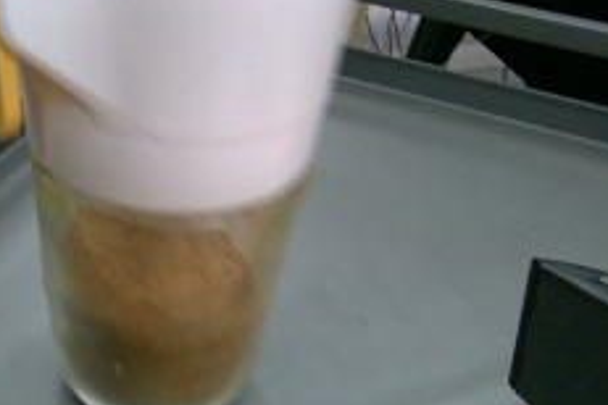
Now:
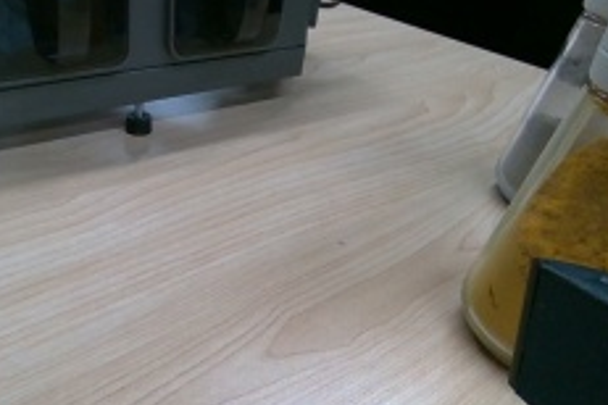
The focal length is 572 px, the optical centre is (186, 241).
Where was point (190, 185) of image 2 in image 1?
out of view
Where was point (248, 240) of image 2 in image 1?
out of view
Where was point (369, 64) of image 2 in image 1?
out of view
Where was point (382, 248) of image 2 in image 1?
out of view
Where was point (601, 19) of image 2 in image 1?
out of view
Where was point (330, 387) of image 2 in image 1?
out of view
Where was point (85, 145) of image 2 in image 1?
out of view
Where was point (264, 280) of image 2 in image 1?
out of view
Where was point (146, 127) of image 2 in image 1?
out of view
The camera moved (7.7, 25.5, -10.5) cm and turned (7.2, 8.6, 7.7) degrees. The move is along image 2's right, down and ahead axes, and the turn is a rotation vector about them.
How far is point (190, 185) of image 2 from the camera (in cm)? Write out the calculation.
Same point in image 1: out of view, so can't triangulate
Depth by eye ≈ 31.9 cm
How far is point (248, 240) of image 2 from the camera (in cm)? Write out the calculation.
Same point in image 1: out of view, so can't triangulate
Depth by eye ≈ 27.9 cm
